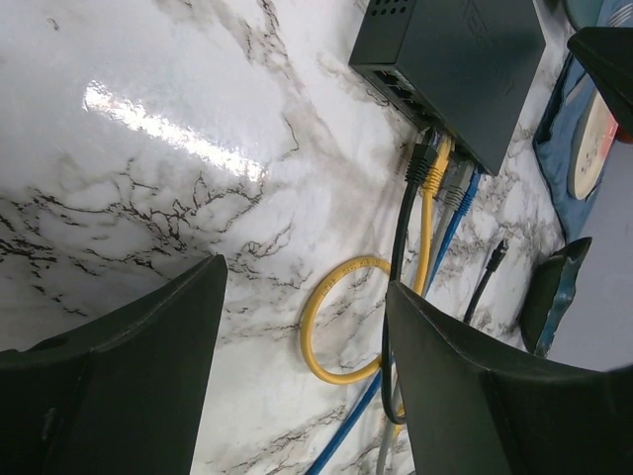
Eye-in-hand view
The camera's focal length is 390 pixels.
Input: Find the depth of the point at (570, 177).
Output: 51.0 cm
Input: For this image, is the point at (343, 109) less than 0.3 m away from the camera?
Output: yes
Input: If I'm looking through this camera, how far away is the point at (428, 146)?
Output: 21.3 cm
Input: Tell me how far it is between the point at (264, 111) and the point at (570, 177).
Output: 50.7 cm
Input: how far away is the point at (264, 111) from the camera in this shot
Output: 15.0 cm
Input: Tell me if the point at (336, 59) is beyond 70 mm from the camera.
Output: yes
